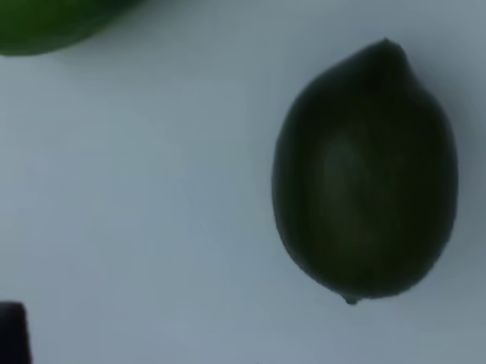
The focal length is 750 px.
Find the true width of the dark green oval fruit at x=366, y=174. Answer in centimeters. Looks like 6.2 cm.
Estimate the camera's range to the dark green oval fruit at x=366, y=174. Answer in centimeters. I'd say 21.4 cm.
